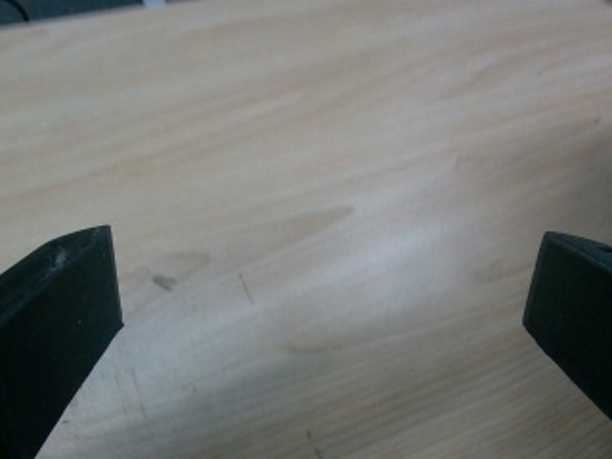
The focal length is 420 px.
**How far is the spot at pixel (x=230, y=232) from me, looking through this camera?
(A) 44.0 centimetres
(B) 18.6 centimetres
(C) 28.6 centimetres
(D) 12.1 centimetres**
B

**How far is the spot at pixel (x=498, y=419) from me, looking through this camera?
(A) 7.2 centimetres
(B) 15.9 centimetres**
B

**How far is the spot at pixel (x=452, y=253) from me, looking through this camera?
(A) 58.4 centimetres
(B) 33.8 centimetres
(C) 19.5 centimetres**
C

